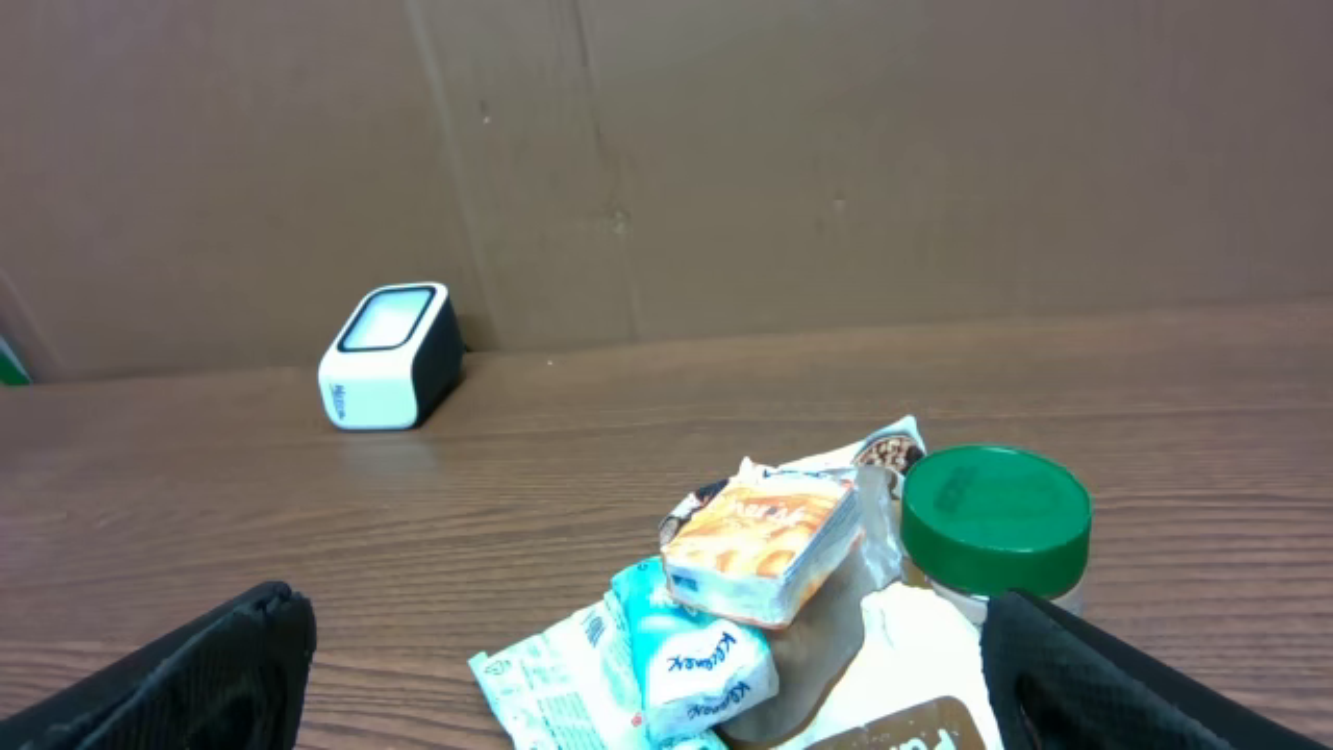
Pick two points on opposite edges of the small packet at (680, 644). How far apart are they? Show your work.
Physical size ≈ 4.6 cm
Endpoints: (631, 656), (752, 627)
Apparent size = √((752 - 631)² + (656 - 627)²) = 124 px
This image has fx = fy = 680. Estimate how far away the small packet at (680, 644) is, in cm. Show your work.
Distance = focal length · physical size / apparent size = 680 · 4.6 / 124 = 25.2 cm
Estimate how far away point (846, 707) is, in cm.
22.3
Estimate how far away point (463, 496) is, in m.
0.46
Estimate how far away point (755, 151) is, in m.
0.56
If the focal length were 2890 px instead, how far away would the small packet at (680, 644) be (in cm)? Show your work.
Distance = focal length · physical size / apparent size = 2890 · 4.6 / 124 = 107.2 cm
